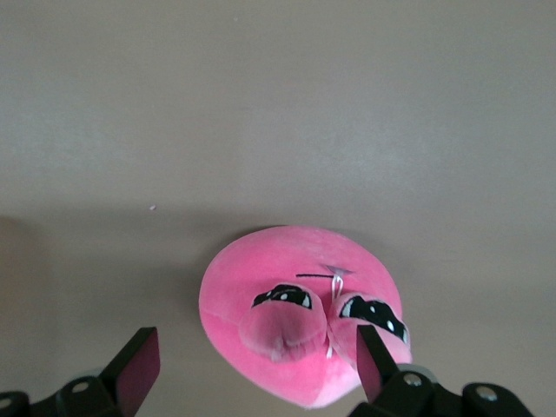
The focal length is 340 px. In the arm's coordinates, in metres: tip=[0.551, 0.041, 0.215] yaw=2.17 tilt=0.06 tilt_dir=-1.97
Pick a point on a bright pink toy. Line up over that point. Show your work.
Bright pink toy: at (288, 293)
Where the gripper would land: (264, 301)
Offset right in the picture ≈ 0.015 m
Offset up in the picture ≈ 0.003 m
Picture right, in the arm's axes = (cos(yaw), sin(yaw)) = (cos(2.17), sin(2.17)) = (-0.564, 0.826)
Picture up, in the arm's axes = (-sin(yaw), cos(yaw)) = (-0.826, -0.564)
Move = offset right * picture right + offset up * picture up = 0.015 * (-0.564, 0.826) + 0.003 * (-0.826, -0.564) = (-0.011, 0.011) m
New position = tip + move = (0.551, 0.041) + (-0.011, 0.011) = (0.540, 0.052) m
Distance to move = sqrt((-0.011)^2 + 0.011^2) = 0.016 m
Already lined up (within 0.02 m)? 0.016 < 0.02, so yes
